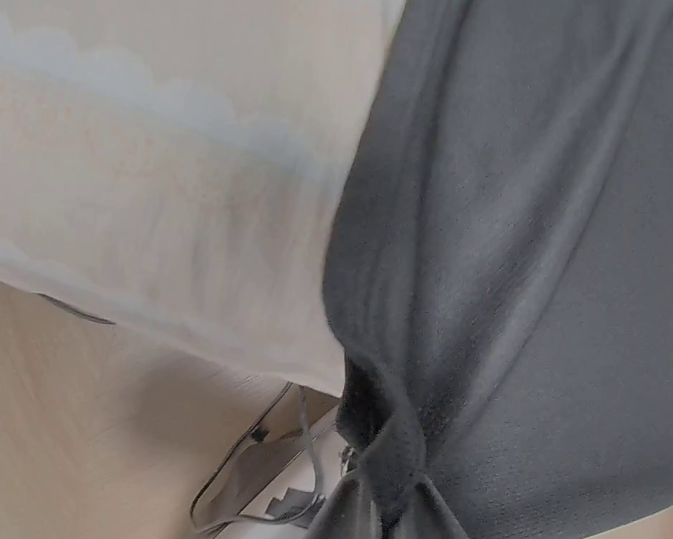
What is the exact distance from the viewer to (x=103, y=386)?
469 mm

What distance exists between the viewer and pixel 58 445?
44.9 cm

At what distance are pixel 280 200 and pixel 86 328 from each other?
51.0 centimetres

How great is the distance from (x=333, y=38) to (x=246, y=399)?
51.6 centimetres

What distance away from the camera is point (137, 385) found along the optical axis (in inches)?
19.06

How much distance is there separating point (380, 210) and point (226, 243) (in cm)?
5.3

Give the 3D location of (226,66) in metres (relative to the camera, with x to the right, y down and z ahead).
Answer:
(-0.038, -0.067, 0.113)

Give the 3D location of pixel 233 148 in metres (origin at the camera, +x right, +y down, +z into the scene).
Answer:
(-0.033, -0.038, 0.114)

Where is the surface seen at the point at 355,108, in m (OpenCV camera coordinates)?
(0.006, -0.057, 0.126)

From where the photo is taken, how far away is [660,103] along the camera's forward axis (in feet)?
0.58

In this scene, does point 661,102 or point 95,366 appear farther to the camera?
point 95,366

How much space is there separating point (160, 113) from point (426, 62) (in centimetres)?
9.8

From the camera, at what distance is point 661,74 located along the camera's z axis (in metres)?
0.18

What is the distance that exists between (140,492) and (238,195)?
55.3 cm

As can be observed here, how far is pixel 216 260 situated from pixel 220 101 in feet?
0.17

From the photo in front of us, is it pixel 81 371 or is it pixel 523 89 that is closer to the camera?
pixel 523 89

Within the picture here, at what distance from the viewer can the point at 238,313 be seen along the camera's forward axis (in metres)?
0.12

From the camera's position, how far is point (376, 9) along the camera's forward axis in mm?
129

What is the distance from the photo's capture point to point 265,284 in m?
0.12

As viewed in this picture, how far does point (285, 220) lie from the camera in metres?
0.12

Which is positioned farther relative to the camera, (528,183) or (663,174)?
(663,174)

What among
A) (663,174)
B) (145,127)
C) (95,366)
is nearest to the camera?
(145,127)

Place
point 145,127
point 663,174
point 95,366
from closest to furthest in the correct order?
point 145,127
point 663,174
point 95,366
